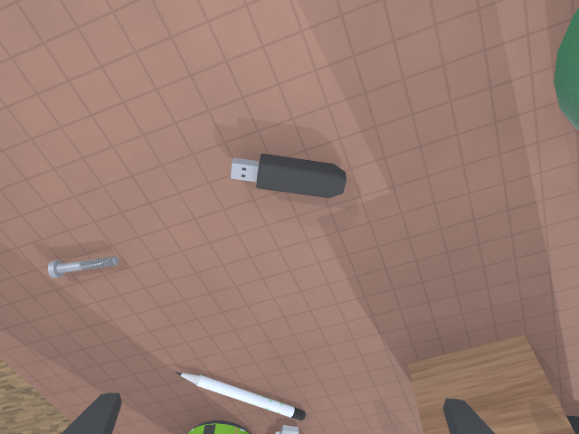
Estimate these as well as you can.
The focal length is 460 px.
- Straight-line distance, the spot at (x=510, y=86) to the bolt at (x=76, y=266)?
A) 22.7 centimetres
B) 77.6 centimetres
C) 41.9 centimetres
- A
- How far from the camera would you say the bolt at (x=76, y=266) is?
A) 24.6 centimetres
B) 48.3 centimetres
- A
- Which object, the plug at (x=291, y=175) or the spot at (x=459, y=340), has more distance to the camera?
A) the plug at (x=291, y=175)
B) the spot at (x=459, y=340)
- B
